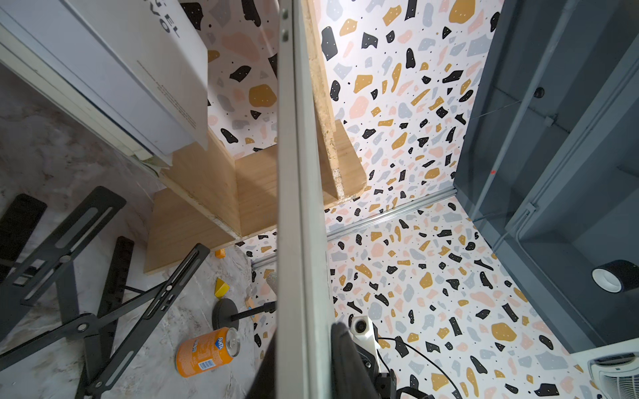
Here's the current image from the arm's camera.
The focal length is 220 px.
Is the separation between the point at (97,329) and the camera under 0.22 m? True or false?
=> false
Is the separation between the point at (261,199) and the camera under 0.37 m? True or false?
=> false
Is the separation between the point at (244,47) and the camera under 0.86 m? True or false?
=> true
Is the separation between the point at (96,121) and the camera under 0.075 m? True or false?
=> false
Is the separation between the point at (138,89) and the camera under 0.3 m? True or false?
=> true
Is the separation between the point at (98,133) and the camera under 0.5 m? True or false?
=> true
